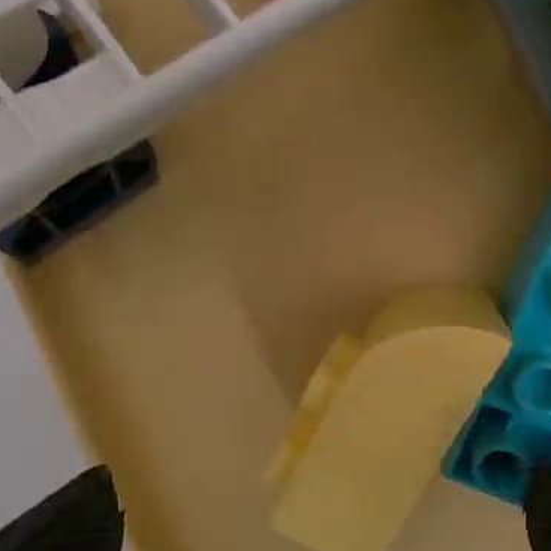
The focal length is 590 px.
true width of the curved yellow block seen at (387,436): 0.026 m
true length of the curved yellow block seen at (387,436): 0.055 m
